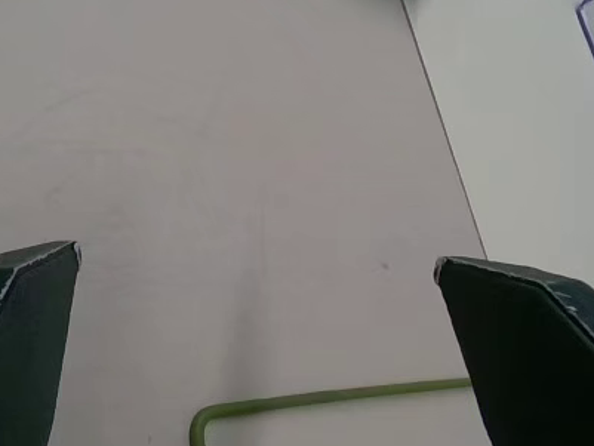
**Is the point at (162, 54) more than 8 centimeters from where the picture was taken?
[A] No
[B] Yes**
B

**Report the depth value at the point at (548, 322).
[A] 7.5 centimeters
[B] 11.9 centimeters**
A

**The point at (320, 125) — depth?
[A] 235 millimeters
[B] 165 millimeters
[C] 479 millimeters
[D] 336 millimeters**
A

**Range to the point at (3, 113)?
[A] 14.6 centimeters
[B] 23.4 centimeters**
A

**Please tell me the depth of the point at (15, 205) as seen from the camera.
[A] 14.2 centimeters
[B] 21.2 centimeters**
A

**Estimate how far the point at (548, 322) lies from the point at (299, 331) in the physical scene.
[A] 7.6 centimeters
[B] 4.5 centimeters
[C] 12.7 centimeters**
C

